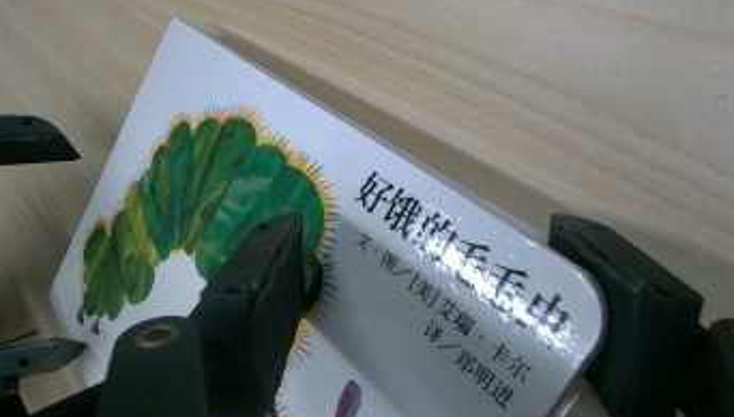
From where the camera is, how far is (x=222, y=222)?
15.5cm

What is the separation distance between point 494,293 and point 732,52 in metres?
0.079

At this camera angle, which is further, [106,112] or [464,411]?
[106,112]

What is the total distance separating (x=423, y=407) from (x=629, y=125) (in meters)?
0.081

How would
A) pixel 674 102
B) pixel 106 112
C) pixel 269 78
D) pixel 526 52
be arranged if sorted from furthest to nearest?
pixel 106 112 > pixel 269 78 > pixel 526 52 > pixel 674 102

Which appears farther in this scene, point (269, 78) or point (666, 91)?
point (269, 78)

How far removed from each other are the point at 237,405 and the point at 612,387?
0.200 feet

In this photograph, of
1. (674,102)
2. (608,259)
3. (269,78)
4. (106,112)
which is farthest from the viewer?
(106,112)

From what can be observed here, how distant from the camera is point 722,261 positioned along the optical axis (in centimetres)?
9.6

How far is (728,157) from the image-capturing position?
9.9 centimetres

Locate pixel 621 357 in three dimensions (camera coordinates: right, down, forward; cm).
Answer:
(4.0, 2.3, 7.1)

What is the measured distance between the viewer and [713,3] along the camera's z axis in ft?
0.343

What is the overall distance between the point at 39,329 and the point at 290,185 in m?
0.184

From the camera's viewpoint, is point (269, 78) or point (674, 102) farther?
point (269, 78)

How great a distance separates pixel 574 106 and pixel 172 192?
0.141m

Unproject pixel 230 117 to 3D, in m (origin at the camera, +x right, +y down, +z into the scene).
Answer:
(-0.047, -0.032, 0.164)

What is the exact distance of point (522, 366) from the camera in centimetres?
7.8

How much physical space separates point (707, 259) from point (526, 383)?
5.4cm

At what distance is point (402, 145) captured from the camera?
14.2cm

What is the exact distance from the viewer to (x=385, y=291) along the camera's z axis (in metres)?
0.096

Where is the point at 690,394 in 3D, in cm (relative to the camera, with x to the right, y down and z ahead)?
(4.9, 2.8, 6.8)

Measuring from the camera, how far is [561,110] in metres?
0.119

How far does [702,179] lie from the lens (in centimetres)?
10.0
